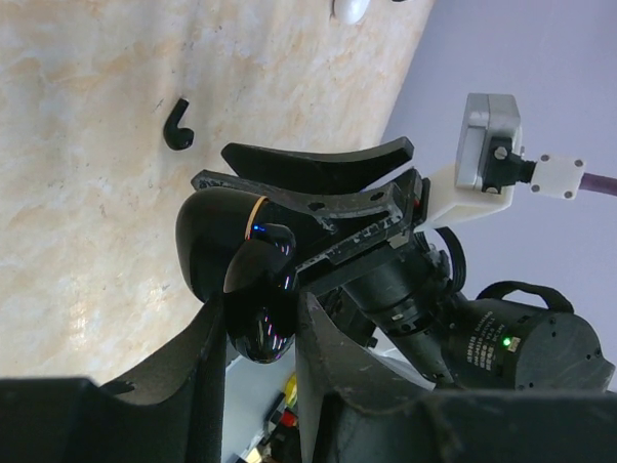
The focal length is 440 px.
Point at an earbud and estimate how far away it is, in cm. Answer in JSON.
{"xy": [260, 286], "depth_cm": 12.7}
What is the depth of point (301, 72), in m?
0.401
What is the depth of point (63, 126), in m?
0.211
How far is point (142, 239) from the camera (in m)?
0.307
